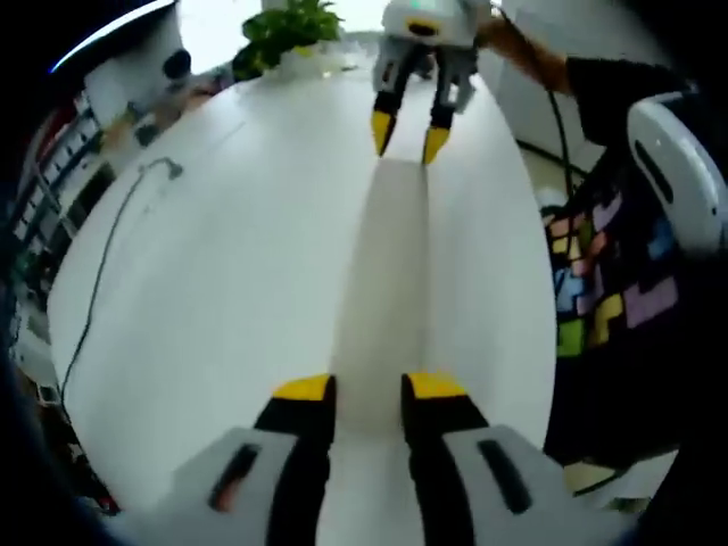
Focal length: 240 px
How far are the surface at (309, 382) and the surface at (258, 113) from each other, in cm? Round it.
Estimated: 60 cm.
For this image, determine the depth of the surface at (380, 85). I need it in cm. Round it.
Maybe 17 cm.
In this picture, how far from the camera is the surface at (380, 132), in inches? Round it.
The surface at (380, 132) sits about 8 in away.
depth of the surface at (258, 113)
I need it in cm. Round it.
That's 43 cm.
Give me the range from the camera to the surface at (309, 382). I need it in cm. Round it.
It's roughly 10 cm from the lens.
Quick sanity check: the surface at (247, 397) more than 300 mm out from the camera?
no
